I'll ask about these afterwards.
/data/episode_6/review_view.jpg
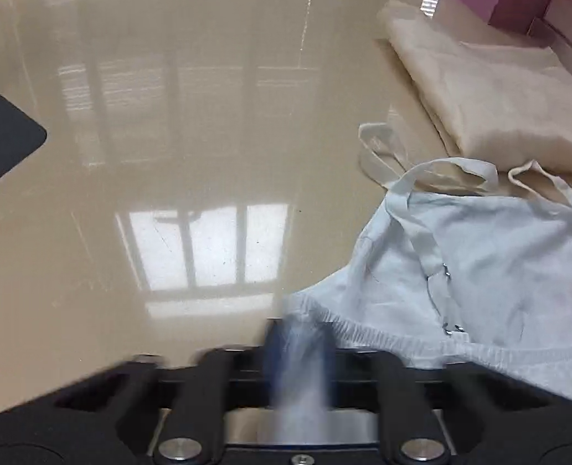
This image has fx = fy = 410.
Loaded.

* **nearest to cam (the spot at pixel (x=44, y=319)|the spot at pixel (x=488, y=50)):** The spot at pixel (x=44, y=319)
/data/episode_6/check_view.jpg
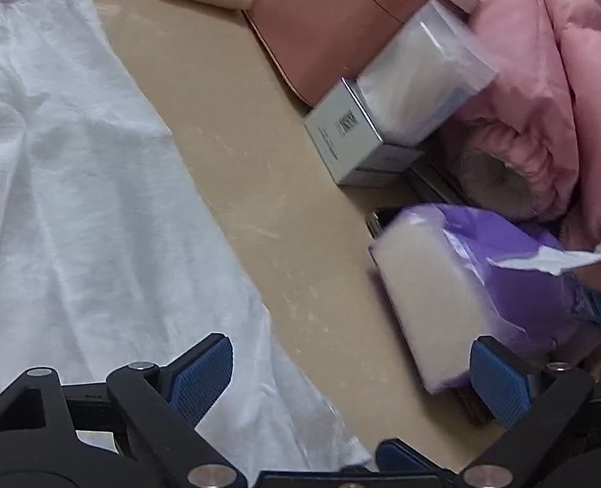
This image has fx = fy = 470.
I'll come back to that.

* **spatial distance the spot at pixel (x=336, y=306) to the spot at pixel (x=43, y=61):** 198 millimetres
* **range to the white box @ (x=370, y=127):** 291 millimetres
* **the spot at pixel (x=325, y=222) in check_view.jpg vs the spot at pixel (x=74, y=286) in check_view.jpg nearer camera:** The spot at pixel (x=74, y=286) in check_view.jpg
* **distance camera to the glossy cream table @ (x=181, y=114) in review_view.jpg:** 252 millimetres
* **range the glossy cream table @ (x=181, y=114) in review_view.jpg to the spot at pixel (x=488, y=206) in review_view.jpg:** 193 millimetres
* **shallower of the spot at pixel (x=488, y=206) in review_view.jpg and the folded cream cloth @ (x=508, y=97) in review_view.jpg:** The spot at pixel (x=488, y=206) in review_view.jpg
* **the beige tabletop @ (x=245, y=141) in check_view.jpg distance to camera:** 280 millimetres
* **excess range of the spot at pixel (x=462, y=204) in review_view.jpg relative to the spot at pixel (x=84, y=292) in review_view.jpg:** 39 millimetres
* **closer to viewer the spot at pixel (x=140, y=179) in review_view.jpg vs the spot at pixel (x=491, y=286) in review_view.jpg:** The spot at pixel (x=491, y=286) in review_view.jpg
